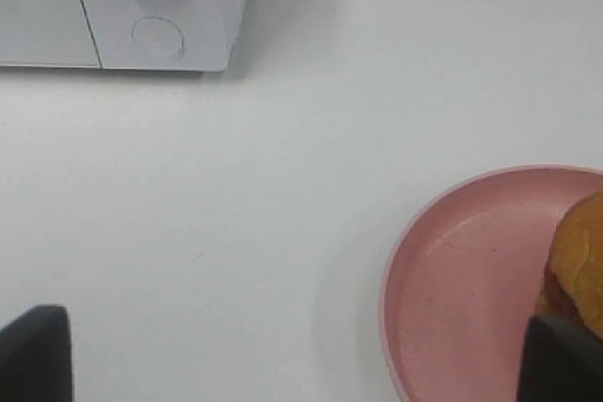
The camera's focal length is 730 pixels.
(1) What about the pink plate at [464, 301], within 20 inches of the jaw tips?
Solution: Yep.
